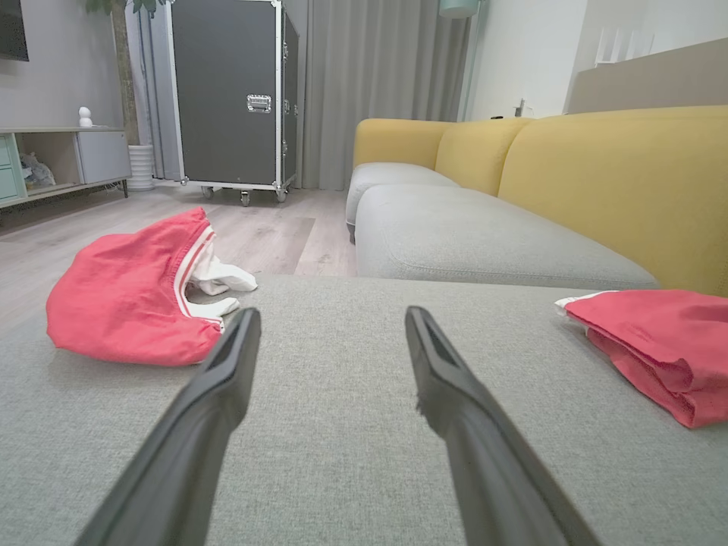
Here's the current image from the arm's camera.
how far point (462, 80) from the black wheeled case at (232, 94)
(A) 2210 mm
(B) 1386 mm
(A) 2210 mm
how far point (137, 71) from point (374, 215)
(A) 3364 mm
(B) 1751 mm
(A) 3364 mm
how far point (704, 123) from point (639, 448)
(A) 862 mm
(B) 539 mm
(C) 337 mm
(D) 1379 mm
(A) 862 mm
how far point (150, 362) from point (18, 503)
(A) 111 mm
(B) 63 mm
(A) 111 mm
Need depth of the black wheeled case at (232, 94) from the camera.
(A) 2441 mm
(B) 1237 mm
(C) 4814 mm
(A) 2441 mm
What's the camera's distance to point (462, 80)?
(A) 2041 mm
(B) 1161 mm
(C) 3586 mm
(C) 3586 mm
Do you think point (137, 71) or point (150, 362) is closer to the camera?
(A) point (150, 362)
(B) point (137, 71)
(A) point (150, 362)
